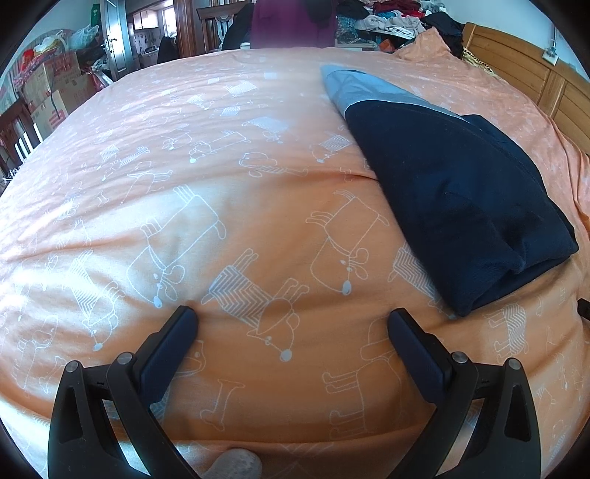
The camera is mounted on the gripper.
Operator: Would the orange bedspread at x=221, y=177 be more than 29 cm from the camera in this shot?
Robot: No.
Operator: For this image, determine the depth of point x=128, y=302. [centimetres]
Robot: ~9.5 cm.
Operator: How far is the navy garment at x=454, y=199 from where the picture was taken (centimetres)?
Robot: ~12.0 cm.
